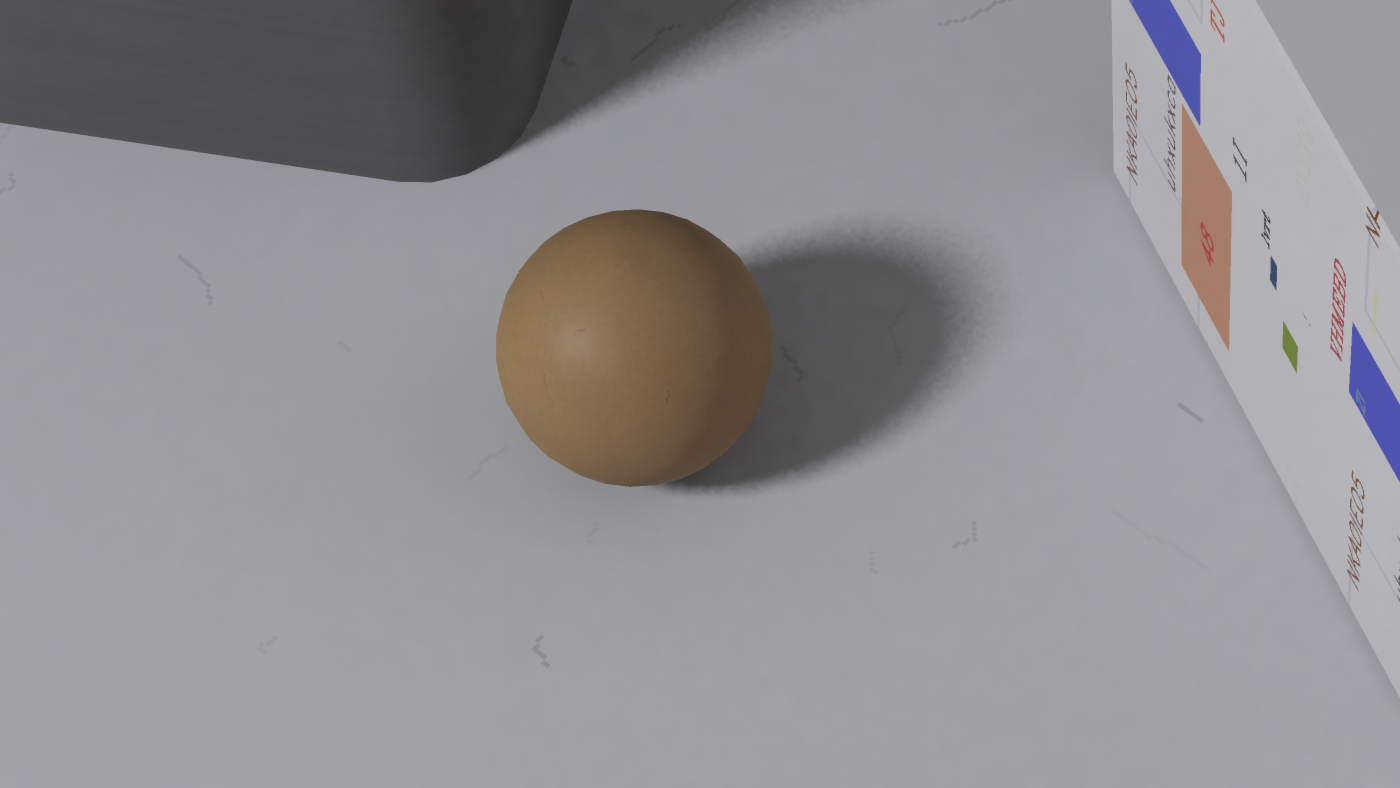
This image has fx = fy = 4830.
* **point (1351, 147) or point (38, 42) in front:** Point (1351, 147)
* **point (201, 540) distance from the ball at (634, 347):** 8 cm
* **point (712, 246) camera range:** 74 cm
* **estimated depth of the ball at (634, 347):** 73 cm
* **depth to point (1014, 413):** 76 cm
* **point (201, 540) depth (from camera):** 76 cm
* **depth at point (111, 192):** 80 cm
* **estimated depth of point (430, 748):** 73 cm
